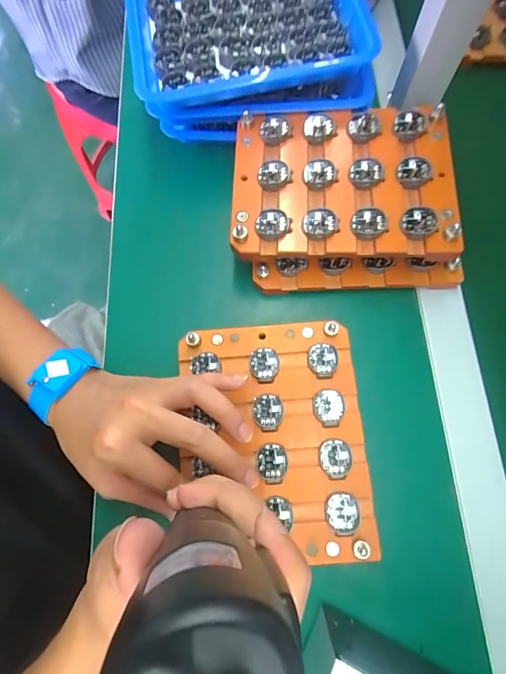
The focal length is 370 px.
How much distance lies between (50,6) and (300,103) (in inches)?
21.47

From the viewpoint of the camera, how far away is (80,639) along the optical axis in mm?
183

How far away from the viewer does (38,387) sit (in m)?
0.282

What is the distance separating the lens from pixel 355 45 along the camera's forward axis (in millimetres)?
330

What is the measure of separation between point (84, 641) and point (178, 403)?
0.424 ft

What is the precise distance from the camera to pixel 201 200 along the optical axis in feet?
1.611

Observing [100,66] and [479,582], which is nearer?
[479,582]

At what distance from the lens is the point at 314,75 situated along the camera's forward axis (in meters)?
0.327

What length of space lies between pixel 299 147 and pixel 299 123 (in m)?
0.025

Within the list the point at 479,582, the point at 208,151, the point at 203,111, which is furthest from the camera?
the point at 208,151

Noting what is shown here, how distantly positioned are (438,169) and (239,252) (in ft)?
0.598

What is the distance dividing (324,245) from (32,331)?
0.850 feet

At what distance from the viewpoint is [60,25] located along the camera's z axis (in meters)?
0.616

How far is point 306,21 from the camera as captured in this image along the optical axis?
1.141 feet

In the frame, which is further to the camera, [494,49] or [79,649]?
[494,49]

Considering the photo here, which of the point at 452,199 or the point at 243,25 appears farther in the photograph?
the point at 243,25

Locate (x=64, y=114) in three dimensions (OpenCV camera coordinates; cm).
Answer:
(-46.8, -55.5, 91.6)

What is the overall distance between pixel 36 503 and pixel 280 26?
1.514 ft

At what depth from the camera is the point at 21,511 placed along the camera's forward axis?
0.821 feet

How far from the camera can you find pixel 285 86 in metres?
0.331

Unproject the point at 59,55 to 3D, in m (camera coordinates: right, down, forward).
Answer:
(-0.351, -0.511, 0.666)

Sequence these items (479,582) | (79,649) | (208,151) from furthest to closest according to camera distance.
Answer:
(208,151) → (479,582) → (79,649)

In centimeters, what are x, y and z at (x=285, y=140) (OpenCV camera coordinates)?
(2.9, -17.9, 33.5)
